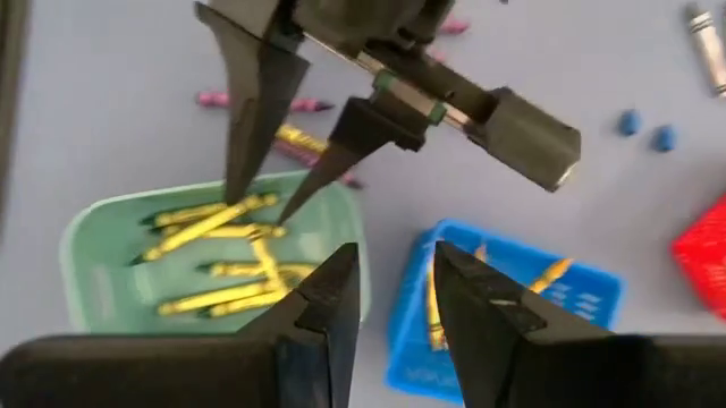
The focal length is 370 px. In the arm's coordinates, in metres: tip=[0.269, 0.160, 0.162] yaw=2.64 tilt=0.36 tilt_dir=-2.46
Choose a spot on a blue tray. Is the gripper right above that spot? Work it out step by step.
Blue tray: at (588, 289)
Going straight down, the gripper lands at: (354, 228)
Offset right in the image ≈ 0.182 m
Offset up in the image ≈ -0.051 m
Image right, in the arm's axes = (cos(yaw), sin(yaw)) = (cos(2.64), sin(2.64)) = (-0.877, 0.481)
Image up, in the arm's axes = (-sin(yaw), cos(yaw)) = (-0.481, -0.877)
Move = offset right × image right + offset up × image up = 0.182 × (-0.877, 0.481) + (-0.051) × (-0.481, -0.877) = (-0.135, 0.132) m
Goal = tip + move = (0.269, 0.160) + (-0.135, 0.132) = (0.134, 0.292) m
Distance to move = √((-0.135)² + 0.132²) = 0.189 m
Lined up (within 0.02 m)? 0.189 ≥ 0.02, so no
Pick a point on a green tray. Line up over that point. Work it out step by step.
Green tray: at (117, 290)
Going straight down, the gripper lands at: (354, 228)
Offset right in the image ≈ -0.143 m
Offset up in the image ≈ -0.039 m
Image right, in the arm's axes = (cos(yaw), sin(yaw)) = (cos(2.64), sin(2.64)) = (-0.877, 0.481)
Image up, in the arm's axes = (-sin(yaw), cos(yaw)) = (-0.481, -0.877)
Move = offset right × image right + offset up × image up = -0.143 × (-0.877, 0.481) + (-0.039) × (-0.481, -0.877) = (0.144, -0.035) m
Goal = tip + move = (0.269, 0.160) + (0.144, -0.035) = (0.413, 0.125) m
Distance to move = √(0.144² + (-0.035)²) = 0.148 m
Lined up before moving (within 0.02 m)? 0.148 ≥ 0.02, so no
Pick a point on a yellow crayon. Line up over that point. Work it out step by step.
Yellow crayon: at (212, 298)
Going straight down, the gripper lands at: (354, 228)
Offset right in the image ≈ -0.092 m
Offset up in the image ≈ -0.051 m
Image right, in the arm's axes = (cos(yaw), sin(yaw)) = (cos(2.64), sin(2.64)) = (-0.877, 0.481)
Image up, in the arm's axes = (-sin(yaw), cos(yaw)) = (-0.481, -0.877)
Move = offset right × image right + offset up × image up = -0.092 × (-0.877, 0.481) + (-0.051) × (-0.481, -0.877) = (0.105, 0.000) m
Goal = tip + move = (0.269, 0.160) + (0.105, 0.000) = (0.374, 0.160) m
Distance to move = √(0.105² + 0.000²) = 0.105 m
Lined up before moving (within 0.02 m)? 0.105 ≥ 0.02, so no
